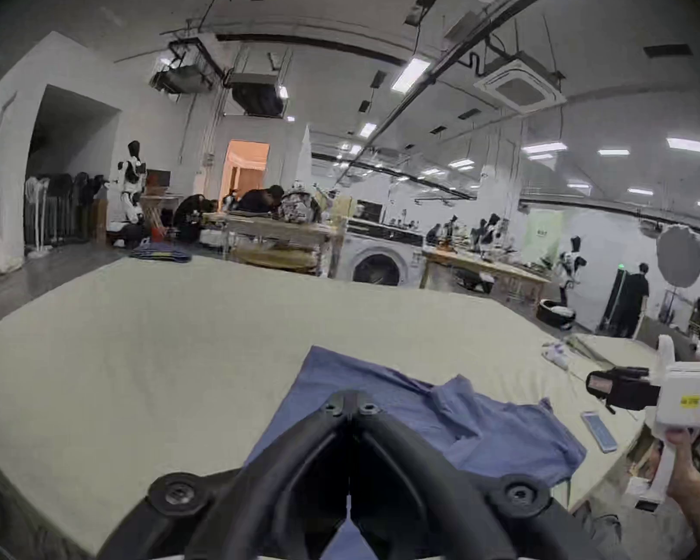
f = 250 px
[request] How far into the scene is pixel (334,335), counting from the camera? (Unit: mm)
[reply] Looking through the camera, pixel (334,335) is about 648 mm away.
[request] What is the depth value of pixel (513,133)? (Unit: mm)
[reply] The camera sees pixel (513,133) at a depth of 5398 mm.
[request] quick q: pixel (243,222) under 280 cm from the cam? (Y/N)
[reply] Y.
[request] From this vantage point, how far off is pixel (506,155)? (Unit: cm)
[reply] The camera is separated from pixel (506,155) by 562.2 cm.
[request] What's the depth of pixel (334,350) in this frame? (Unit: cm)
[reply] Pixel (334,350) is at a depth of 57.8 cm.
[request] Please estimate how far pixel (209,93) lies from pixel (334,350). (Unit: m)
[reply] The straight-line distance between pixel (209,93) and pixel (334,350) is 6.838 m.
